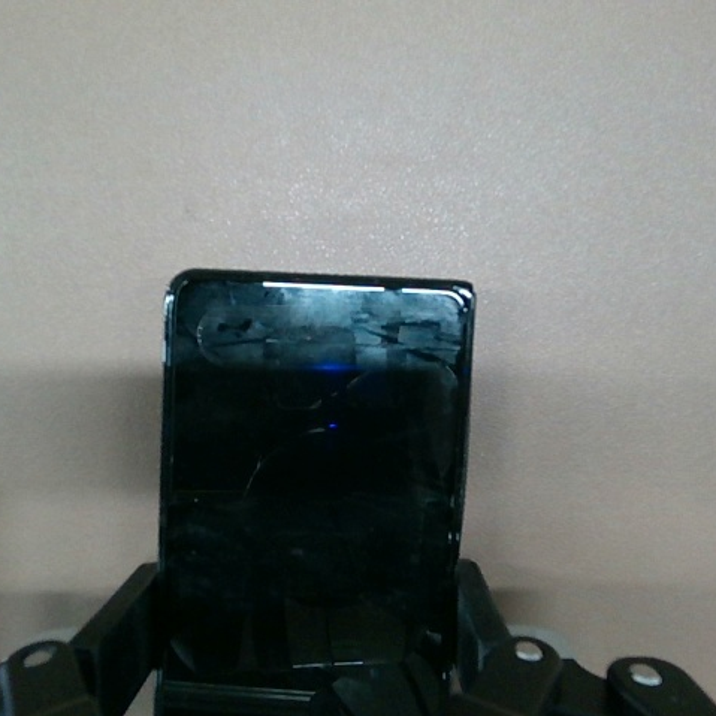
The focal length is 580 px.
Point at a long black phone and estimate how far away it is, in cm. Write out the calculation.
Pixel: (319, 389)
Opposite edges: (162, 492), (462, 502)
Size in the image = sqrt((462 - 162)^2 + (502 - 492)^2) = 300 px
Real size: about 6.8 cm
Distance from the camera = focal length * real size / size in the image = 580 * 6.8 / 300 = 13.1 cm
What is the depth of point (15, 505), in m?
0.144
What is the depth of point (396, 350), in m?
0.130
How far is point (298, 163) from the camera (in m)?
0.138
